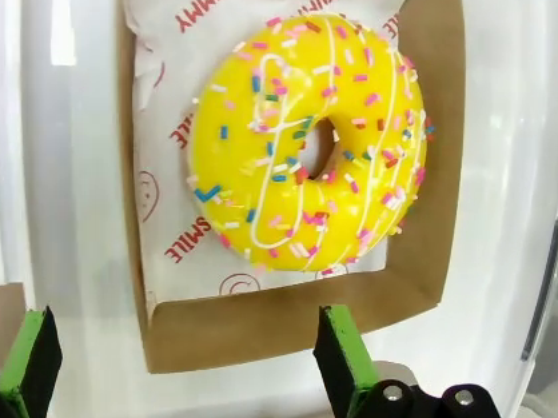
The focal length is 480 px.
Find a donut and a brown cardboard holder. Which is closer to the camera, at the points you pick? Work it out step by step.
Donut: at (307, 70), depth ≈ 14.4 cm
Brown cardboard holder: at (222, 330), depth ≈ 17.7 cm
Comparison: 14.4 < 17.7
Answer: donut
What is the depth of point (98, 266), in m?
0.175
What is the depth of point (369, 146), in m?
0.160
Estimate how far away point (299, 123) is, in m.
0.147
